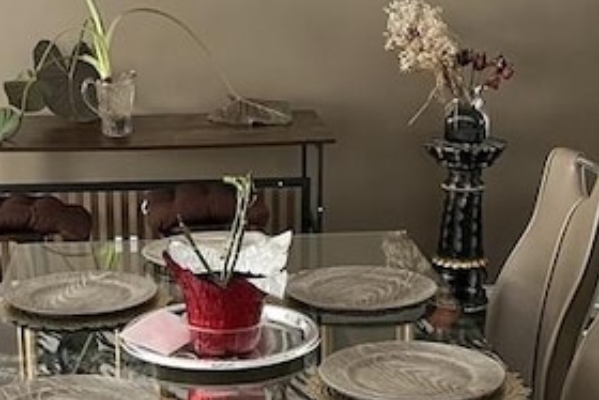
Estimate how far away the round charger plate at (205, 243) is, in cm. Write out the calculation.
Endpoints: (142, 253), (267, 245)
Real span ≈ 29.9 cm
Apparent span = √((267 − 142)² + (253 − 245)²) = 125 px
Focal length ≈ 1340 px
Distance = focal length × real span / apparent span = 1340 × 29.9 / 125 = 320.5 cm
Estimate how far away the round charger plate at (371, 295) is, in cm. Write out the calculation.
Endpoints: (286, 291), (436, 291)
Real span ≈ 32.1 cm
Apparent span = 436 − 286 = 150 px
Distance = focal length × real span / apparent span = 1340 × 32.1 / 150 = 286.8 cm
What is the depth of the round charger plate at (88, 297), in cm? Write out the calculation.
Endpoints: (0, 302), (158, 294)
Real span ≈ 33.9 cm
Apparent span = √((158 − 0)² + (302 − 294)²) = 158 px
Distance = focal length × real span / apparent span = 1340 × 33.9 / 158 = 287.5 cm
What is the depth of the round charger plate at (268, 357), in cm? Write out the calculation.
Endpoints: (119, 347), (320, 342)
Real span ≈ 38.0 cm
Apparent span = √((320 − 119)² + (347 − 342)²) = 201 px
Distance = focal length × real span / apparent span = 1340 × 38.0 / 201 = 253.3 cm
